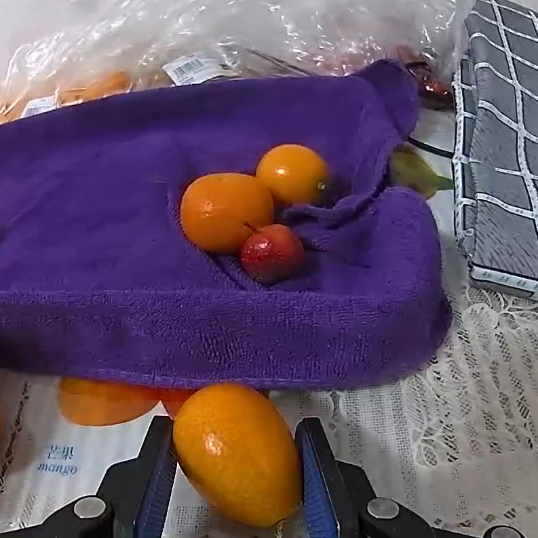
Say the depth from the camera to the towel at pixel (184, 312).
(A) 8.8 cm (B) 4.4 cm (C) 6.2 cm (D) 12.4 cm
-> D
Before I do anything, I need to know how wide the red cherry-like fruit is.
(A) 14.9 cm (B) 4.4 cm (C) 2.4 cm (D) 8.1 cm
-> C
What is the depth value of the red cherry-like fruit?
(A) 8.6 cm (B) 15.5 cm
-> B
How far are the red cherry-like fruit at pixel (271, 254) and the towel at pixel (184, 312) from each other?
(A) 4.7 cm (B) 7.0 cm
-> A
